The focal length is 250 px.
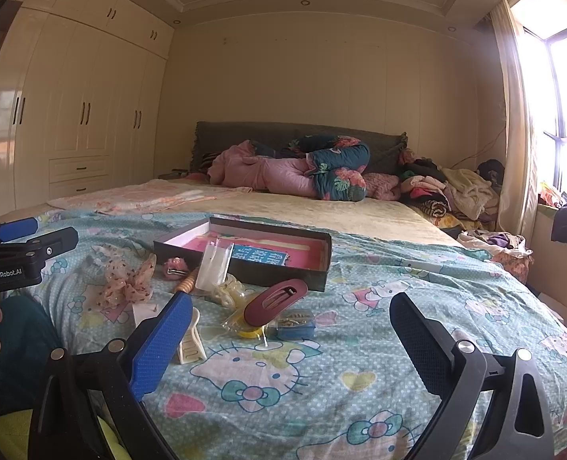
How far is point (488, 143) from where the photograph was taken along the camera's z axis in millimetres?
1639

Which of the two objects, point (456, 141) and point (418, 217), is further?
point (456, 141)

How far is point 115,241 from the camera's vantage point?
430mm

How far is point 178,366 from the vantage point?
197mm

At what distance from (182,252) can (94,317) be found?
18.2 cm

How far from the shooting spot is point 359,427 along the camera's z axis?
141 mm

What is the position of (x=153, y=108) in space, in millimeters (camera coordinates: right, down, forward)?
(-1687, -1553, 2530)

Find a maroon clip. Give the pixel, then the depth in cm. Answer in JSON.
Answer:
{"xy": [276, 302], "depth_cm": 27.6}

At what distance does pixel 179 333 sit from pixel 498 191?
2252 mm

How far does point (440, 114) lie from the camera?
1.998m

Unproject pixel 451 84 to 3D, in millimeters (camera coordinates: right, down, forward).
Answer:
(1862, -1626, 1872)

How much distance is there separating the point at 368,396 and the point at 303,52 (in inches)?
113.78

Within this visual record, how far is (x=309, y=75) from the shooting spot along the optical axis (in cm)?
221.3

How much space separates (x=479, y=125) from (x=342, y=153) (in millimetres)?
1879

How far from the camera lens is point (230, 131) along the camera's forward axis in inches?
91.55

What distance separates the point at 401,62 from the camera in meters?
1.959

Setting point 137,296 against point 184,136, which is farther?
point 184,136

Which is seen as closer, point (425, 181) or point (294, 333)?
point (294, 333)
